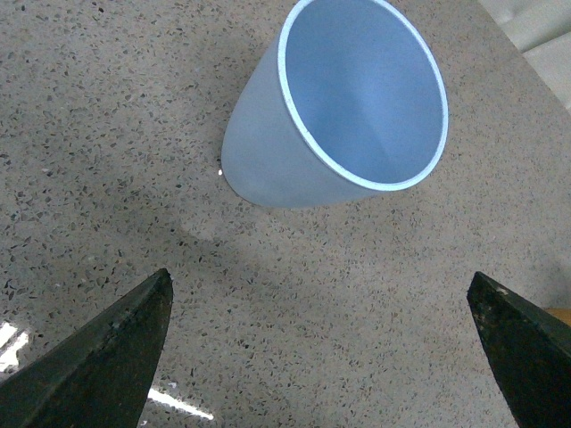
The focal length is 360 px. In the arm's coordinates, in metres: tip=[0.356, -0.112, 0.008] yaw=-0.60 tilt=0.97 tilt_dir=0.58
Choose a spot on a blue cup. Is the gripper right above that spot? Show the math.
Blue cup: at (347, 106)
Spot straight below the gripper: (202, 310)
Error right in the image ~ 0.045 m
Error up in the image ~ 0.101 m
Image right, in the arm's axes = (cos(yaw), sin(yaw)) = (cos(-0.60), sin(-0.60)) = (0.825, -0.565)
Image up, in the arm's axes = (-sin(yaw), cos(yaw)) = (0.565, 0.825)
Move = error right * image right + error up * image up = 0.045 * (0.825, -0.565) + 0.101 * (0.565, 0.825) = (0.094, 0.058) m
New position = tip + move = (0.356, -0.112) + (0.094, 0.058) = (0.450, -0.054) m
Length of the move = sqrt(0.094**2 + 0.058**2) = 0.110 m
Lined up (within 0.02 m)? 0.110 >= 0.02, so no
